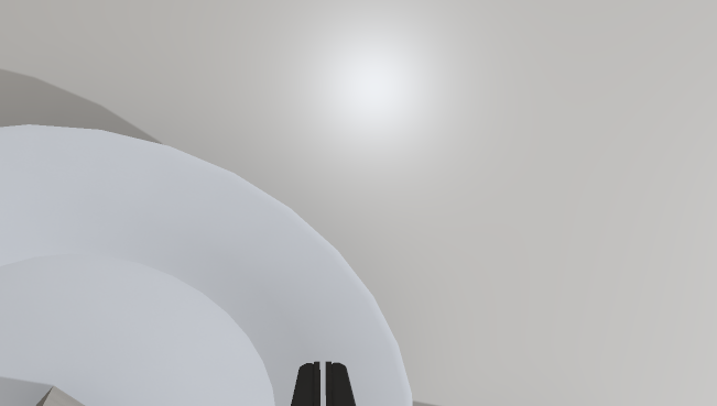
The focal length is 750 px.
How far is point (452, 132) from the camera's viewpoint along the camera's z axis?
25.6 centimetres

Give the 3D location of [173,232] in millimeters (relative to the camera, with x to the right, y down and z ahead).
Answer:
(-63, 10, 251)

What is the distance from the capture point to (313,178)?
0.848 ft

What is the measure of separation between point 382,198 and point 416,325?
0.174 ft

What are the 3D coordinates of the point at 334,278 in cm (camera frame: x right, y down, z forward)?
(-0.8, 2.5, 25.0)

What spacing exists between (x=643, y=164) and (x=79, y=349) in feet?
0.701

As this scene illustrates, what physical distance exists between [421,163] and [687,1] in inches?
3.96

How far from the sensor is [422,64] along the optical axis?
0.246 meters

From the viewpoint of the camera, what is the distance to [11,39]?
0.772 feet

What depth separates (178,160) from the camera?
23.0 centimetres

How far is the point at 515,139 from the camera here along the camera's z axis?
0.258m

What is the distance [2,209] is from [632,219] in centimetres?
21.8

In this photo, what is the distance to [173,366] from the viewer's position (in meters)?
0.278

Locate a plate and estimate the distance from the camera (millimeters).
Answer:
(110, 304), 267 millimeters

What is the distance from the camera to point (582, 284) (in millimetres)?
280
